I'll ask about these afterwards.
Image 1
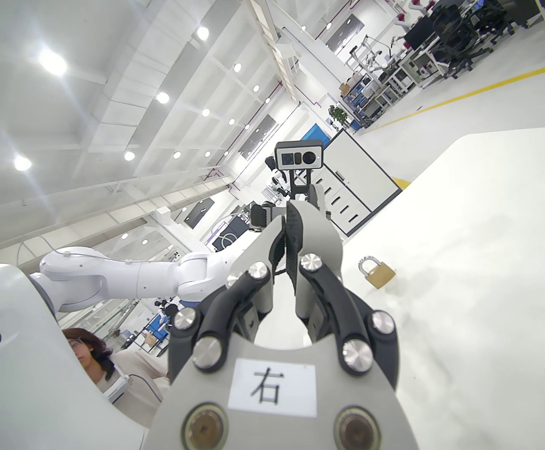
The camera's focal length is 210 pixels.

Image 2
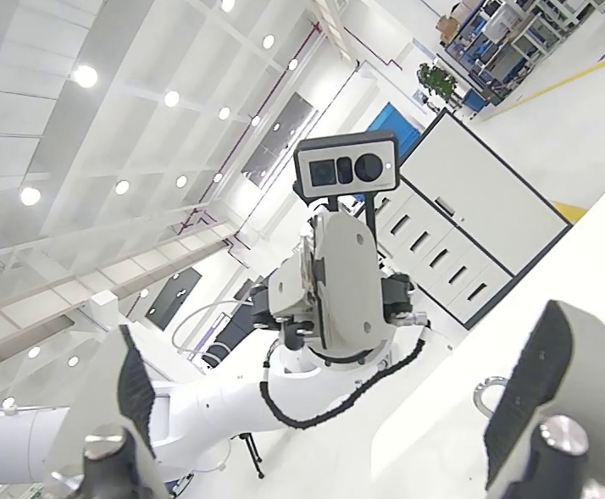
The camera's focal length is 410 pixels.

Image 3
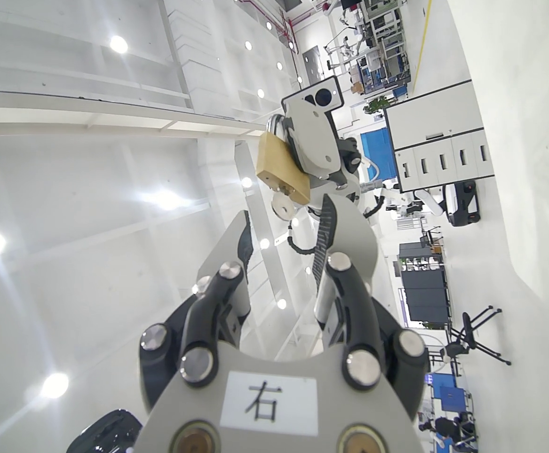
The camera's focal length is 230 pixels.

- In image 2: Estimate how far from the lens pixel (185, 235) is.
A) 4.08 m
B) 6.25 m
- B
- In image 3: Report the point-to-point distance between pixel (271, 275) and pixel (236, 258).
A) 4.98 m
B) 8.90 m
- A
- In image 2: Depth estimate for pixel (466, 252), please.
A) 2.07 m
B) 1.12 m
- A
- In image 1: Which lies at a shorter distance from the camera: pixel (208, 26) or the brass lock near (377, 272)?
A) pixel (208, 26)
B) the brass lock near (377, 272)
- B
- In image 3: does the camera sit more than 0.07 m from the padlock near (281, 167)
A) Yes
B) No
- A
